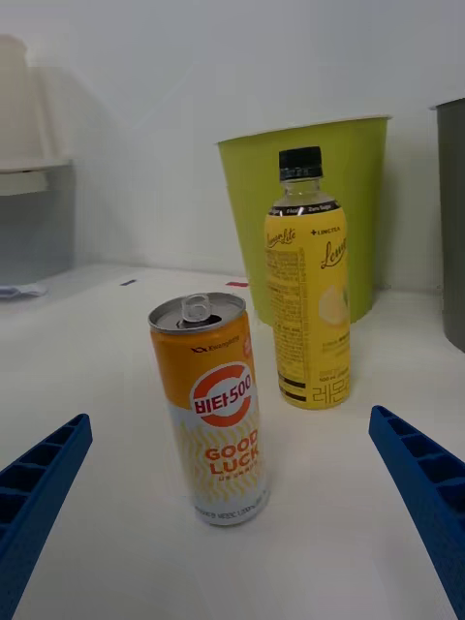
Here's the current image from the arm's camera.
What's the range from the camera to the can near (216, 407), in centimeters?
19.5 cm
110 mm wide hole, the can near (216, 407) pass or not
yes
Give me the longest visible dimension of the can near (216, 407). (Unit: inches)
5.5 in
